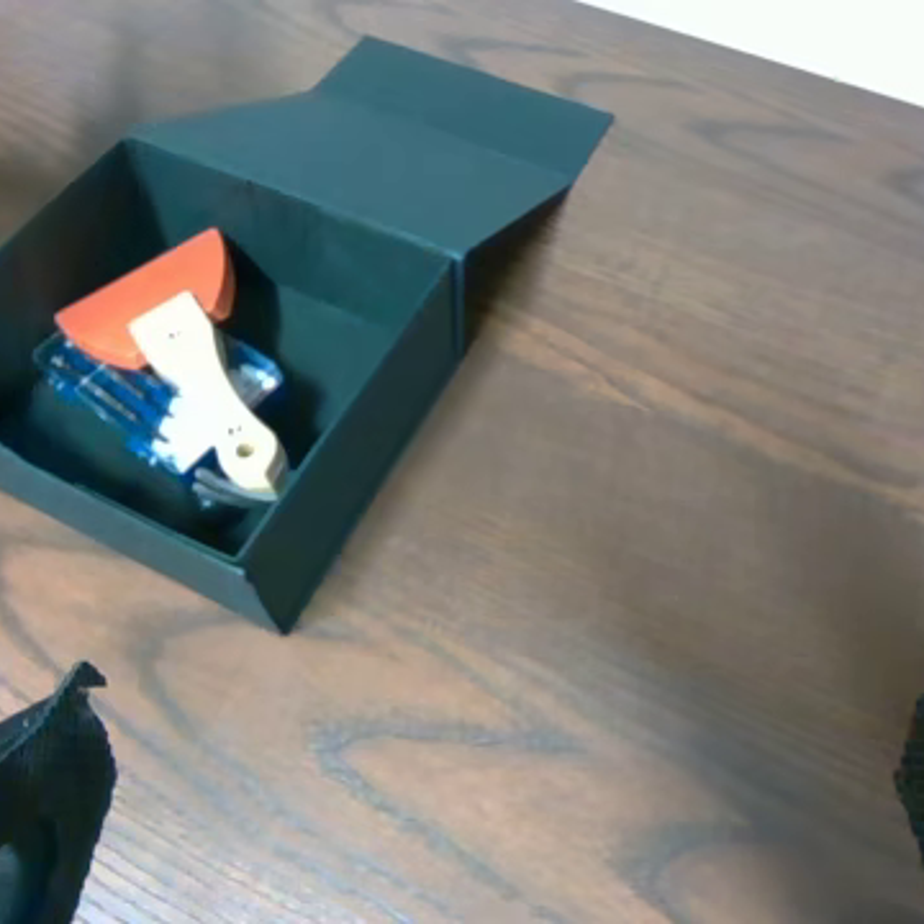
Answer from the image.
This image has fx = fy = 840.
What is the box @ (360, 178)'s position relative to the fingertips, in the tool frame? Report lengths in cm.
Estimate: 7.8 centimeters to the left, 2.1 centimeters up and 40.8 centimeters forward.
